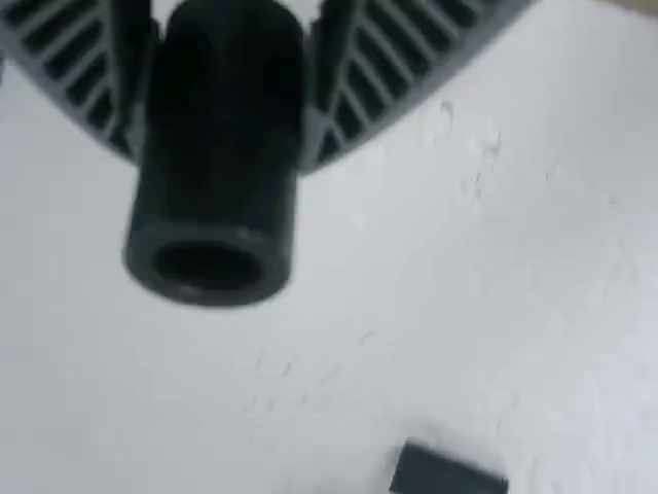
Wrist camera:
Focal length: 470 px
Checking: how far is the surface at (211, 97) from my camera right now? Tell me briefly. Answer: It's roughly 0.058m from the lens.
